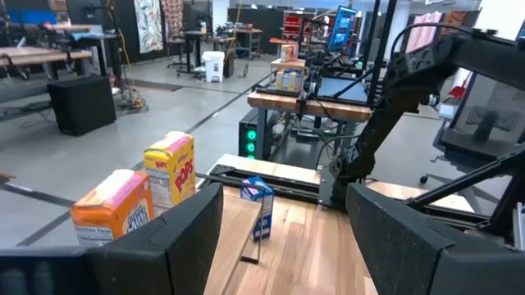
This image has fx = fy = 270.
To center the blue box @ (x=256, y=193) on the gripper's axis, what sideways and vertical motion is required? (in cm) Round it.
To center the blue box @ (x=256, y=193) on the tool axis, the gripper moves 3 centimetres to the left and 21 centimetres down.
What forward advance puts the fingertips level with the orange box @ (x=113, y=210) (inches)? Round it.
Roughly 4 inches ahead of the tips.
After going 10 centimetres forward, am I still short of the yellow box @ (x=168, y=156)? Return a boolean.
true
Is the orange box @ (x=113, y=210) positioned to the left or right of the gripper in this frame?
Pretty sure it's left.
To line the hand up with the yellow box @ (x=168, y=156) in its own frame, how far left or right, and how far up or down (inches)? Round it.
The in-plane displacement from the gripper axis to the yellow box @ (x=168, y=156) amounts to 5 inches to the left and 3 inches down.
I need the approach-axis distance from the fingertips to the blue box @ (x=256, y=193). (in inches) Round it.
Around 15 inches to go.
